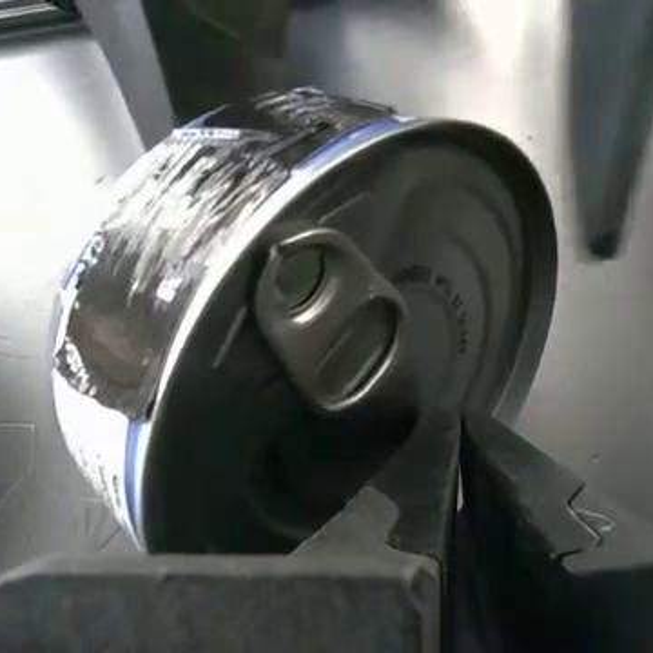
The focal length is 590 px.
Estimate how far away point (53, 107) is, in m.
0.332
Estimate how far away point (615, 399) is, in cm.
13.8
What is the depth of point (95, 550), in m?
0.131
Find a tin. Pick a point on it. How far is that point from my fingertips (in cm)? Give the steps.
Where the fingertips would meet: pixel (458, 435), depth: about 11.0 cm
Tin: pixel (309, 287), depth: about 8.5 cm
Ahead = object depth - fingertip depth = 8.5 - 11.0 = -2.5 cm
Right of the fingertips: about -2.4 cm
Down from the fingertips: about -2.5 cm
Total distance = sqrt(ahead^2 + right^2 + down^2) = sqrt((-2.5)^2 + (-2.4)^2 + (-2.5)^2) = 4.3 cm
